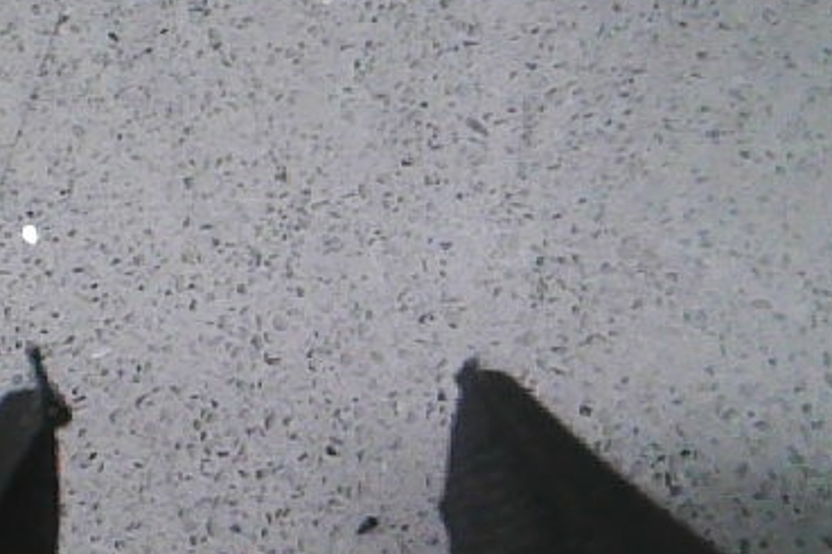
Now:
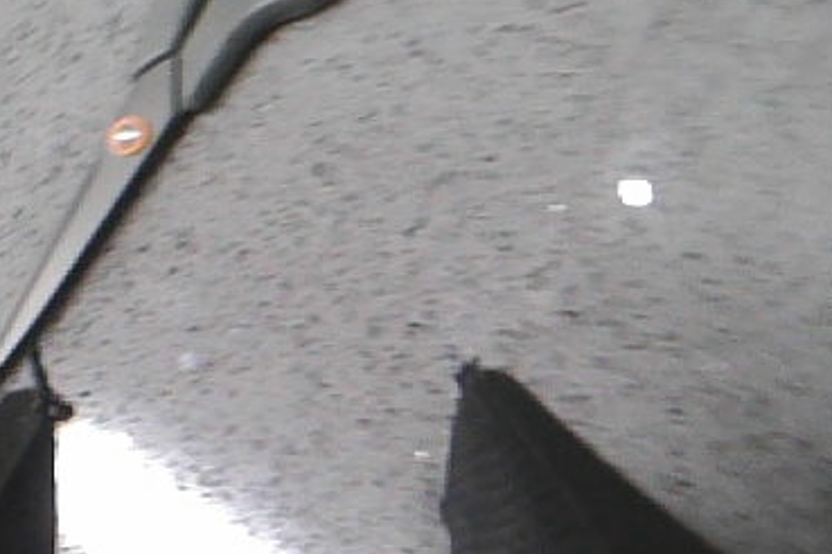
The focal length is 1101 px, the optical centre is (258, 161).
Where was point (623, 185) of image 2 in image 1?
[19, 231]
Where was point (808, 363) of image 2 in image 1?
[176, 330]
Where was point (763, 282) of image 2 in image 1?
[136, 276]
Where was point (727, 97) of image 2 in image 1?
[92, 140]
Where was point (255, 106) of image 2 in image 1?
out of view
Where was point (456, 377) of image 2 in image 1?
out of view
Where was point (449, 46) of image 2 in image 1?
out of view
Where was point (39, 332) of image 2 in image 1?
out of view
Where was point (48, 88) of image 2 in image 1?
out of view
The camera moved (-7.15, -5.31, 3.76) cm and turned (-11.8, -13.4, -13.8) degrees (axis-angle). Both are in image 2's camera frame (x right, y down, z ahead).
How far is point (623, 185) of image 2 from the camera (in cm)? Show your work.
In image 1: (19, 231)
Lens distortion: small
Corrected for the turn = (19, 231) rotated by (11.8, 13.4, 13.8) degrees = (295, -23)
Disparity in x = 295 − 623 = -328 px
Pixels from centre = 295 − 258 = 37 px
Depth = (focal length × move right − pixels from centre × move ahead) / disparity = (1101 × (-7.15) − 37 × 3.76) / (-328) = (-7872.15 − 139.12) / (-328) = -8011.27 / (-328) = 24.4 cm
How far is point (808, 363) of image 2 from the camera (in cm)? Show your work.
In image 1: (176, 330)
Lens distortion: small
Corrected for the turn = (176, 330) rotated by (11.8, 13.4, 13.8) degrees = (422, 110)
Disparity in x = 422 − 808 = -386 px
Pixels from centre = 422 − 258 = 164 px
Depth = (focal length × move right − pixels from centre × move ahead) / disparity = (1101 × (-7.15) − 164 × 3.76) / (-386) = (-7872.15 − 616.64) / (-386) = -8488.79 / (-386) = 22.0 cm
